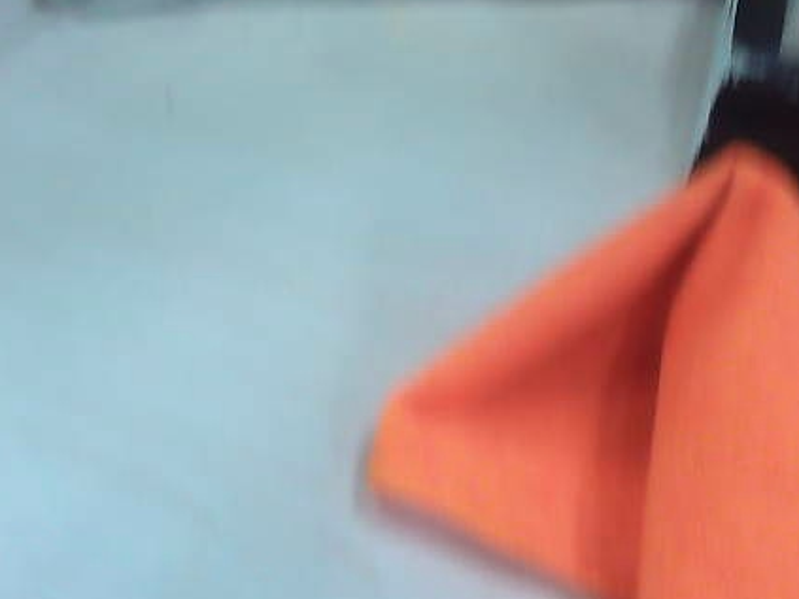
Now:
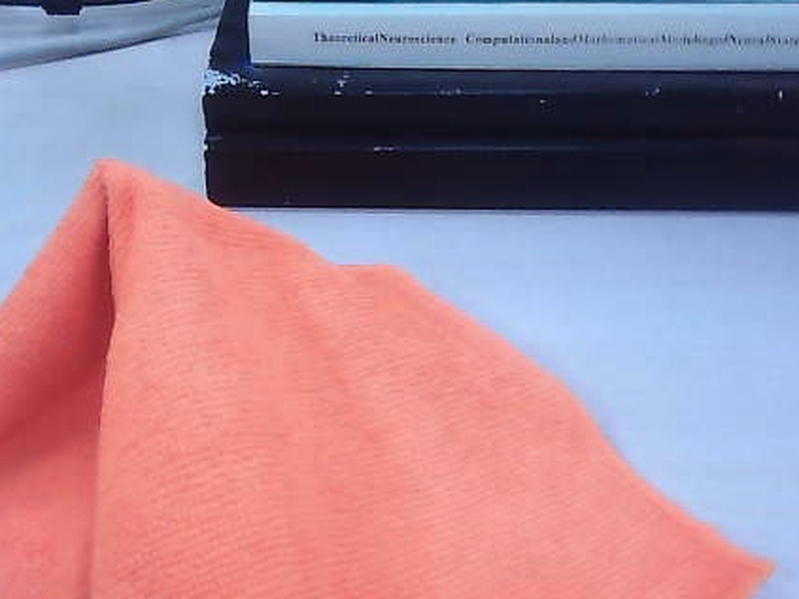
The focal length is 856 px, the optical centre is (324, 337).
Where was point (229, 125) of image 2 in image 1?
[738, 115]
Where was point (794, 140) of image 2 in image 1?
out of view
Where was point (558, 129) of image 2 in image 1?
out of view
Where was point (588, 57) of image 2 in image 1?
out of view
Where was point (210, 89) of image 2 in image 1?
[733, 83]
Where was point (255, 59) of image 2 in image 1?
[786, 51]
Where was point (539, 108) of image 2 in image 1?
out of view
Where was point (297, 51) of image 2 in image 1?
out of view
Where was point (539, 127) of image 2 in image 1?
out of view
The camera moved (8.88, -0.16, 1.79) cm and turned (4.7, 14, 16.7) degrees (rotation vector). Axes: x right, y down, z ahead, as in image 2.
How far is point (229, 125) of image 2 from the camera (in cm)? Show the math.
In image 1: (738, 115)
Lens distortion: small
Corrected for the turn = (738, 115) rotated by (-4.7, -14, -16.7) degrees = (438, 131)
Shift in x = 438 - 229 = 209 px
Pixels from centre = 438 - 324 = 114 px
Depth = (focal length * move right - pixels from centre * move ahead) / shift = (856 * 8.88 - 114 * 1.79) / 209 = (7601.28 - 204.06) / 209 = 7397.22 / 209 = 35.4 cm
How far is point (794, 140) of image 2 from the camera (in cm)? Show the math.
In image 1: out of view, so can't triangulate
Estimated depth ~ 35.2 cm
